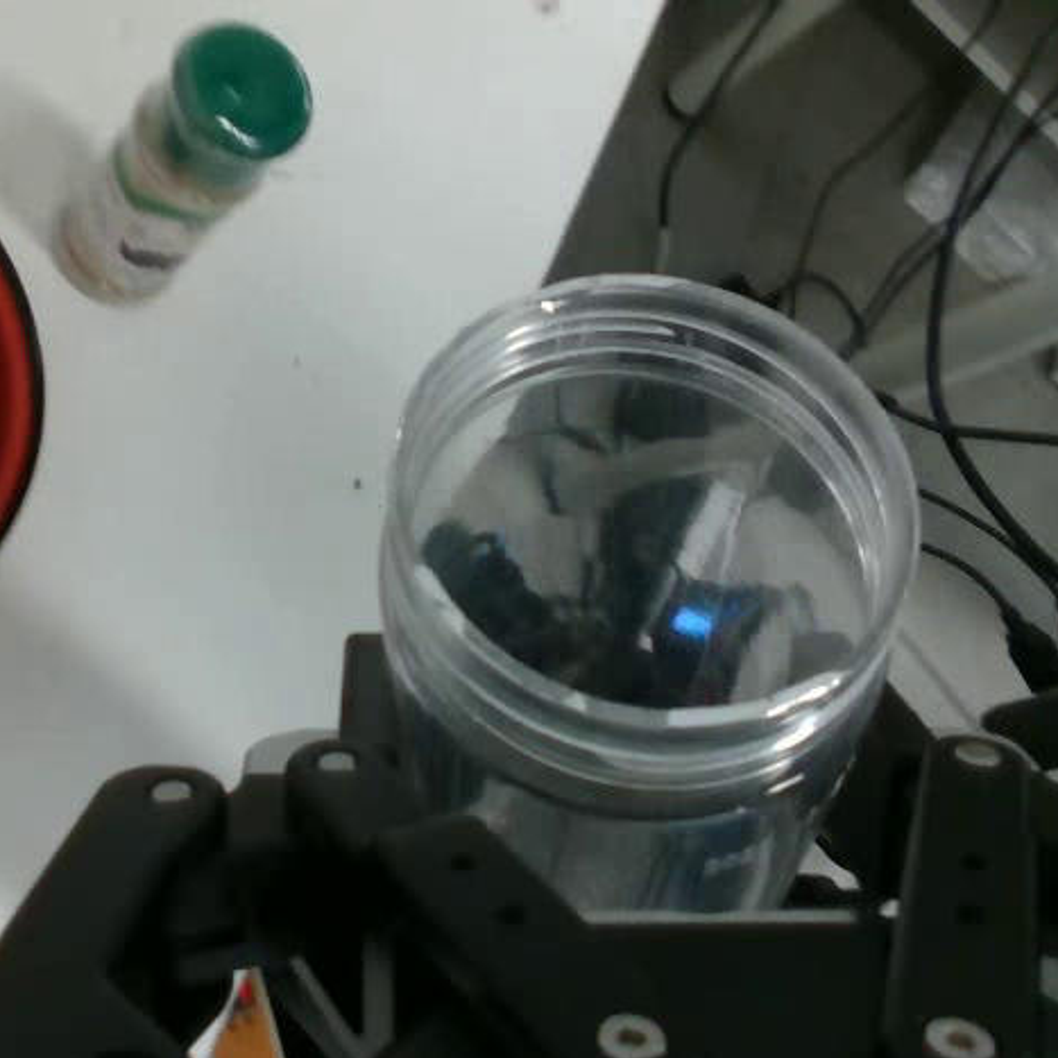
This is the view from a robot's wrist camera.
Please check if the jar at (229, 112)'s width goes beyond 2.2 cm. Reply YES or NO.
YES.
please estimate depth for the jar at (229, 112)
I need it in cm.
33.3
